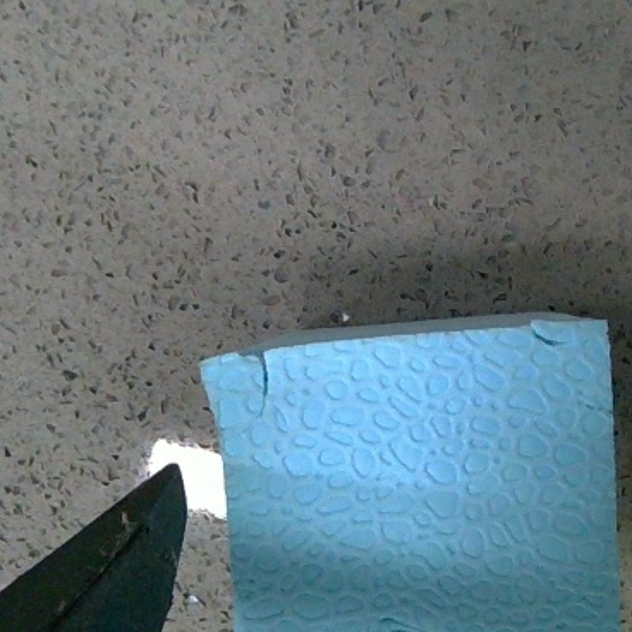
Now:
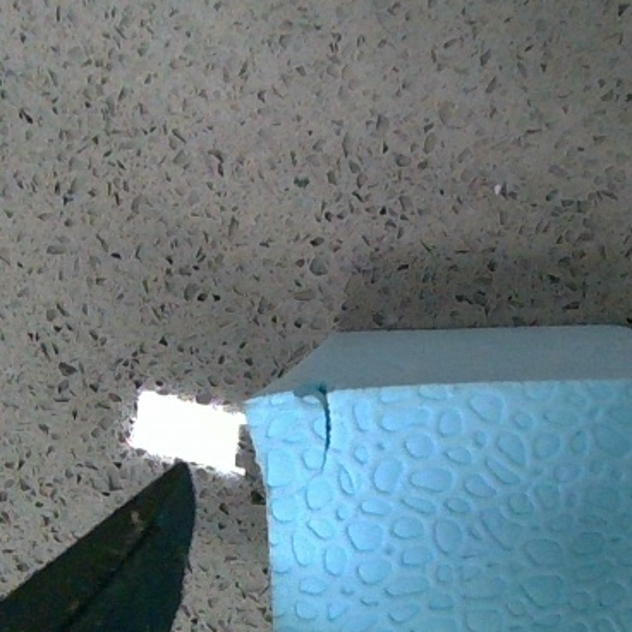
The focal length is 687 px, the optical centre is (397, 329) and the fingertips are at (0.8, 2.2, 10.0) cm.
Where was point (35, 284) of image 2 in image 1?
[41, 303]
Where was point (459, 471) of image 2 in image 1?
[370, 408]
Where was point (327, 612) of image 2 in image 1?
[271, 529]
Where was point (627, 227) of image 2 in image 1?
[543, 227]
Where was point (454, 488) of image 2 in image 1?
[366, 422]
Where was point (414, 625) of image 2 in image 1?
[342, 537]
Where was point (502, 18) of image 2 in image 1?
[426, 58]
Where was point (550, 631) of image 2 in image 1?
[451, 537]
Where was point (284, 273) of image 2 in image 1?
[252, 283]
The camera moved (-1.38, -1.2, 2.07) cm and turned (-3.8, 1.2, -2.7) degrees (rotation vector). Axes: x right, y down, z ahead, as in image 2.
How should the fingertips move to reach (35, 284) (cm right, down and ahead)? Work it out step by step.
Match in image 1: (41, 303)
Lens distortion: small
Corrected for the turn = (41, 303) rotated by (3.8, -1.2, 2.7) degrees = (23, 239)
Parallax in y = 239 − 284 = -45 px
Pixels from centre = 239 − 329 = -90 px
Depth = (focal length × move down − pixels from centre × move ahead) ÷ parallax = (687 × (-1.2) − (-90) × 2.07) ÷ (-45) = (-824.4 − (-186.3)) ÷ (-45) = -638.1 ÷ (-45) = 14.2 cm
Right of the camera = (x − centre x) × depth ÷ focal length = (35 − 397) × 14.2 ÷ 687 = -7.5 cm
Down from the camera = (y − centre y) × depth ÷ focal length = (284 − 329) × 14.2 ÷ 687 = -0.9 cm
From the fingertips = (right, down, depth) − fingertips = (-7.5, -0.9, 14.2) − (0.8, 2.2, 10.0) = (-8.3, -3.1, 4.2) cm
Would closing now pinch that exact spot? no
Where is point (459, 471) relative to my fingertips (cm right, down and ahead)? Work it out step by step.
Match in image 1: (370, 408)
Lens distortion: small
Corrected for the turn = (370, 408) rotated by (3.8, -1.2, 2.7) degrees = (353, 361)
Parallax in y = 361 − 471 = -110 px
Pixels from centre = 361 − 329 = 32 px
Depth = (focal length × move down − pixels from centre × move ahead) ÷ parallax = (687 × (-1.2) − 32 × 2.07) ÷ (-110) = (-824.4 − 66.24) ÷ (-110) = -890.64 ÷ (-110) = 8.1 cm
Right of the camera = (x − centre x) × depth ÷ focal length = (459 − 397) × 8.1 ÷ 687 = 0.7 cm
Down from the camera = (y − centre y) × depth ÷ focal length = (471 − 329) × 8.1 ÷ 687 = 1.7 cm
From the fingertips = (right, down, depth) − fingertips = (0.7, 1.7, 8.1) − (0.8, 2.2, 10.0) = (-0.1, -0.5, -1.9) cm
Would closing now pinch that exact spot? maybe
